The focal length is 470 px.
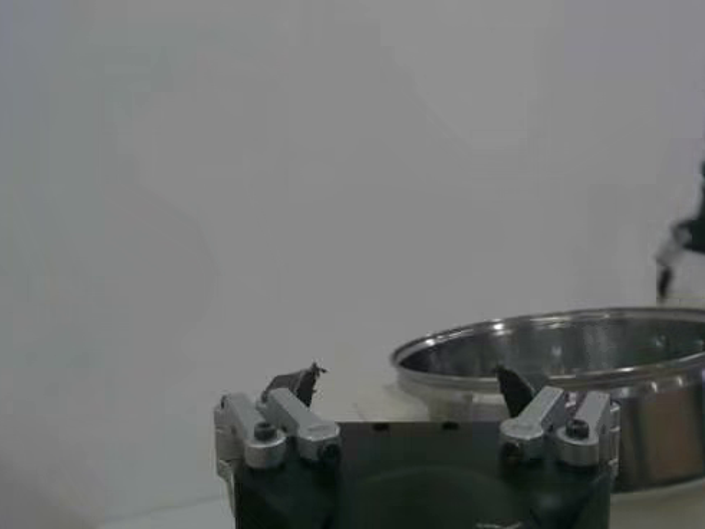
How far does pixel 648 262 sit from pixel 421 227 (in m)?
0.395

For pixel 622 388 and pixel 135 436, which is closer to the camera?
pixel 622 388

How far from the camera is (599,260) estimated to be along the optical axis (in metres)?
0.754

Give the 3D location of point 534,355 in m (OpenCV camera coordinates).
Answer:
(0.201, 0.100, 0.507)

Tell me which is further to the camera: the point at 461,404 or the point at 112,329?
the point at 112,329

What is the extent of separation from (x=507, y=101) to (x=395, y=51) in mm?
192

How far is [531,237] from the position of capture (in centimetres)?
74.5

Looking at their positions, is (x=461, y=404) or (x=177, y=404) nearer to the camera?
(x=461, y=404)

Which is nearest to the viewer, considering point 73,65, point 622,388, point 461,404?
point 622,388

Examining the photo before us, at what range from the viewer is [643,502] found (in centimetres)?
26.5

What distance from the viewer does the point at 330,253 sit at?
2.379ft

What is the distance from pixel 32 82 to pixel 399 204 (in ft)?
1.782

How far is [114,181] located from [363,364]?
1.487 feet

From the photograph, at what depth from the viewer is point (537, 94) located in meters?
0.736

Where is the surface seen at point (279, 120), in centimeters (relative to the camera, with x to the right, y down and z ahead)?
(-10.7, -21.3, 70.8)

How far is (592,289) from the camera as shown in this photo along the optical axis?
0.756 m

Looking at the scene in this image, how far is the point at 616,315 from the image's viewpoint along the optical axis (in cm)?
47.7

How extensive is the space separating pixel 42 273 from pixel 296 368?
0.386 metres

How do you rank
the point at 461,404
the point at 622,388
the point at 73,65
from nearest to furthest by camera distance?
1. the point at 622,388
2. the point at 461,404
3. the point at 73,65

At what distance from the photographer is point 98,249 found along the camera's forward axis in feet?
2.297

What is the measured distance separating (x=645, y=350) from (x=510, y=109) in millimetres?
437

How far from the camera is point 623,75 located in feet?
2.447

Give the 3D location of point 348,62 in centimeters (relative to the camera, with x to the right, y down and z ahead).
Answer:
(-0.5, -30.3, 71.1)
